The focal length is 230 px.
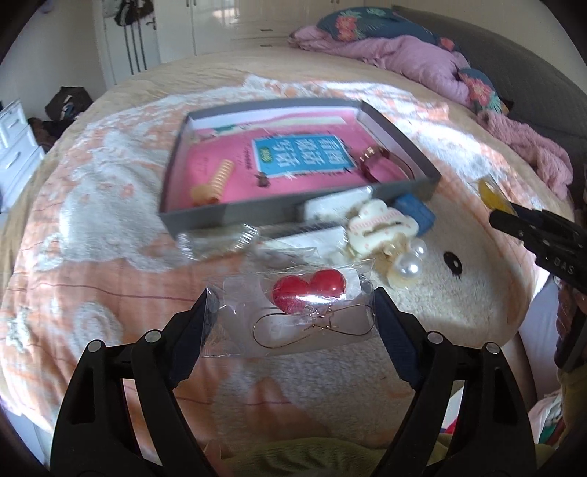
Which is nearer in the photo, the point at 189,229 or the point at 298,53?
the point at 189,229

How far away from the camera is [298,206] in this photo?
19.4 centimetres

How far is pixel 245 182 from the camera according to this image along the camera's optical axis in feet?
0.801

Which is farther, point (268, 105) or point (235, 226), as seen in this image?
point (268, 105)

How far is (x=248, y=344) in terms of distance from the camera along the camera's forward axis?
0.087 m

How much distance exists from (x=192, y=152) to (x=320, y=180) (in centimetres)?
18.2

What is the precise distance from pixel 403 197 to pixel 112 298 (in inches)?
11.65

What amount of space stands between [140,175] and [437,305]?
37.0 cm

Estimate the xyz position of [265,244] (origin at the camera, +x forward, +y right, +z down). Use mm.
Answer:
(166, -21, 8)

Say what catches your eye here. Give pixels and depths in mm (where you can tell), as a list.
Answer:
- blue block (416, 211): 202 mm
- grey box (228, 215): 185 mm
- orange spiral hair tie (217, 181)
- dark red bracelet (374, 165)

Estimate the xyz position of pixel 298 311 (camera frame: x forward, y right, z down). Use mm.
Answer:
(92, 2, 33)

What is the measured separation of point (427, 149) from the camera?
1.079 ft

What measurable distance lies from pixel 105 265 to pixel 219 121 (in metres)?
0.271

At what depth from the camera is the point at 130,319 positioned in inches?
5.44

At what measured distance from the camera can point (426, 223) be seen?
197mm

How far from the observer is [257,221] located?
0.201 metres

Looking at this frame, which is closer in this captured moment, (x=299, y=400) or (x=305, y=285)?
(x=305, y=285)

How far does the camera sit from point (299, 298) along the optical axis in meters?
0.092
